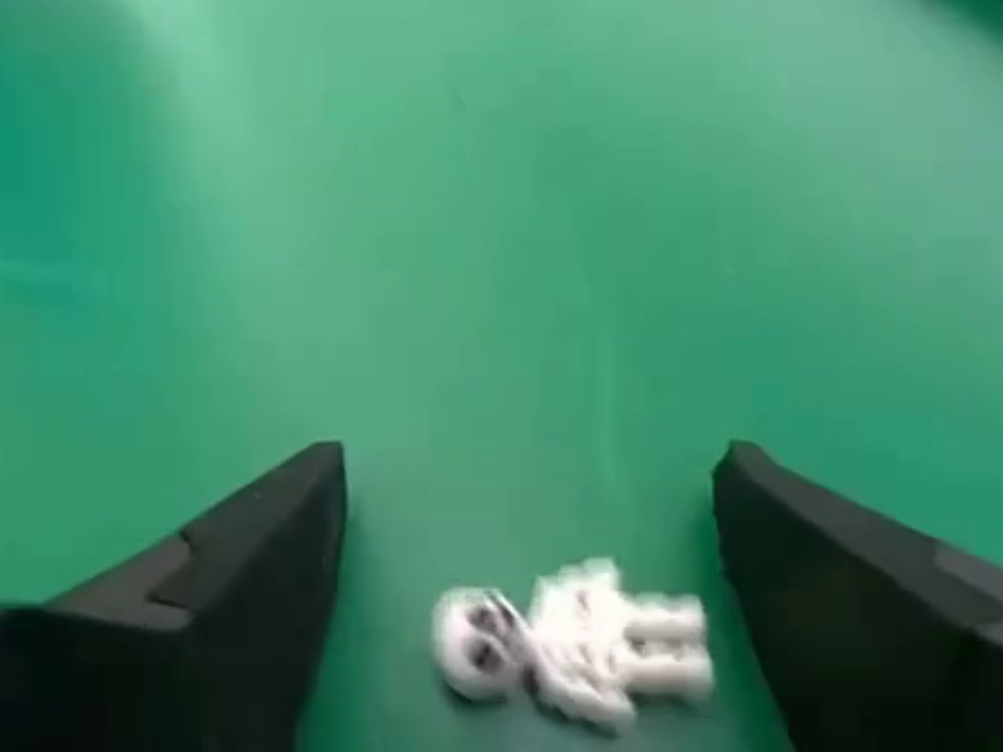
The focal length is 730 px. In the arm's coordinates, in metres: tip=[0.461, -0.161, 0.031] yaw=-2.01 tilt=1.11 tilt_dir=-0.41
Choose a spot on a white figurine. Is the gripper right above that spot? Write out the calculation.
White figurine: at (574, 643)
Where the gripper would land: (542, 496)
Gap right in the picture ≈ 0.003 m
Gap up in the picture ≈ -0.022 m
Picture right, in the arm's axes = (cos(yaw), sin(yaw)) = (cos(-2.01), sin(-2.01)) = (-0.425, -0.905)
Picture up, in the arm's axes = (-sin(yaw), cos(yaw)) = (0.905, -0.425)
Move = gap right * picture right + gap up * picture up = 0.003 * (-0.425, -0.905) + (-0.022) * (0.905, -0.425) = (-0.021, 0.007) m
New position = tip + move = (0.461, -0.161) + (-0.021, 0.007) = (0.440, -0.154) m
Length of the move = sqrt((-0.021)^2 + 0.007^2) = 0.022 m
Lined up (within 0.02 m)? 0.022 >= 0.02, so no
